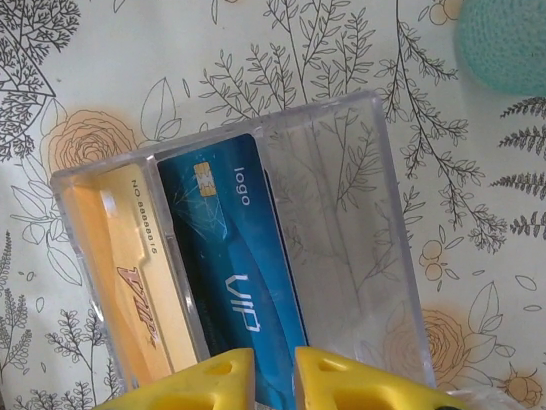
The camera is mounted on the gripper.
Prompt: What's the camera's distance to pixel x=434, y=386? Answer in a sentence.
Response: From where the picture was taken, pixel x=434, y=386 is about 185 millimeters away.

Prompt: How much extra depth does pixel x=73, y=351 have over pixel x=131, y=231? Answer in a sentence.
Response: Depth-wise, pixel x=73, y=351 exceeds pixel x=131, y=231 by 39 millimeters.

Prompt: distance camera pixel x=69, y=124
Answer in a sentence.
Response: The distance from the camera to pixel x=69, y=124 is 162 millimeters.

